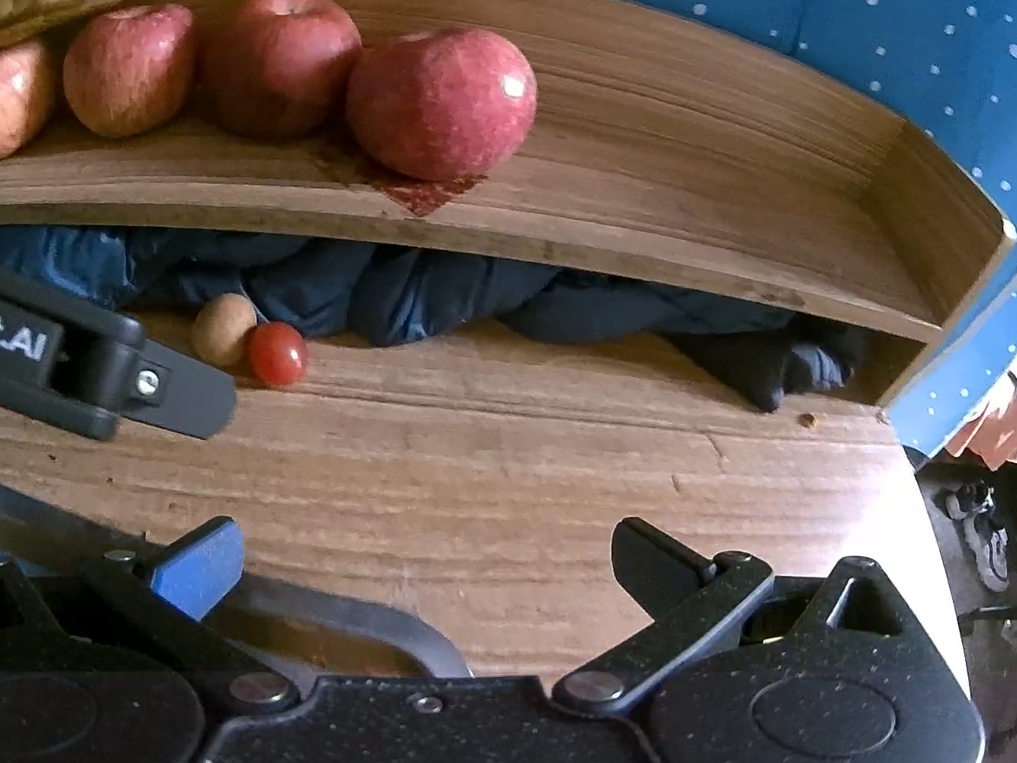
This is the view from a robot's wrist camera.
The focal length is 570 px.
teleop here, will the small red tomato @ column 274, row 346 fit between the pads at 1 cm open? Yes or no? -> No
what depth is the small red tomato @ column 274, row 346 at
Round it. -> The small red tomato @ column 274, row 346 sits about 8 in away.
